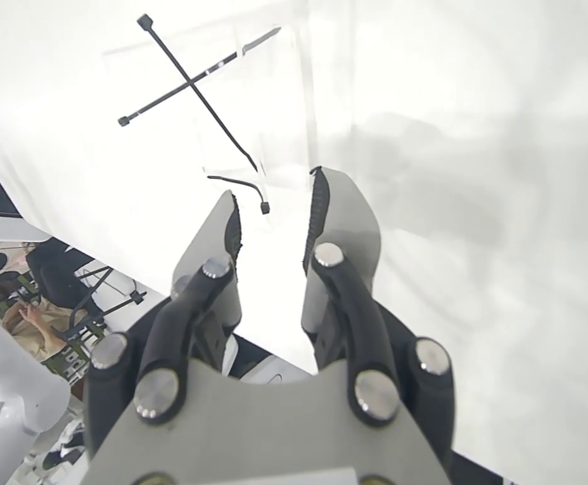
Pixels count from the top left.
Input: I'd like to know how much farther point (172, 179) is than point (245, 58) from where the camera is. Give it in centimetres. Tell me briefly.
Output: About 9.4 cm.
Input: I'd like to know how much farther point (550, 90) is than point (369, 455) from where the camera is. Give it in centimetres. Tell me briefly.
Output: About 3.2 cm.
Input: I'd like to know how much farther point (537, 406) is than point (414, 362) from where the camera is. Give it in centimetres. Tell me briefly.
Output: About 10.7 cm.
Input: Along the viewing direction, how far away is point (21, 402), in centimetres? Tell me briefly.
Output: Looks like 60.5 cm.
Input: need distance point (172, 179) to point (550, 90)
Give it in centimetres. Tell me briefly.
Output: Approximately 23.2 cm.
